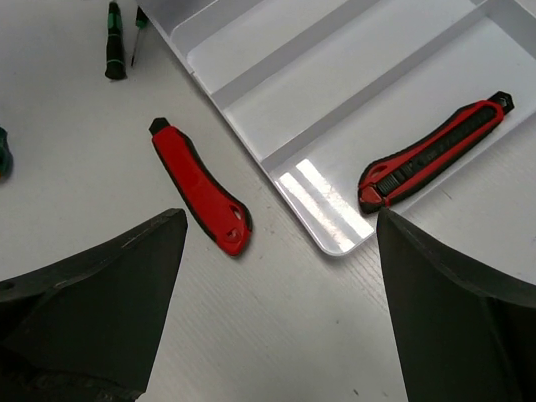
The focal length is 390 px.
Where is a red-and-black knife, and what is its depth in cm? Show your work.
Pixel: (391, 179)
Opposite edges: (359, 199), (513, 103)
Size in the image = sqrt((513 - 359)^2 + (199 - 103)^2) = 181 px
True size: about 15.6 cm
Distance = focal length * true size / size in the image = 390 * 15.6 / 181 = 33.6 cm
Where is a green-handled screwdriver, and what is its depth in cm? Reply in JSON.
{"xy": [115, 55], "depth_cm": 40.2}
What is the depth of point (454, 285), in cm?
8.0
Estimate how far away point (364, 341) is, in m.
0.305
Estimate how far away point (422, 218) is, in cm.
32.8
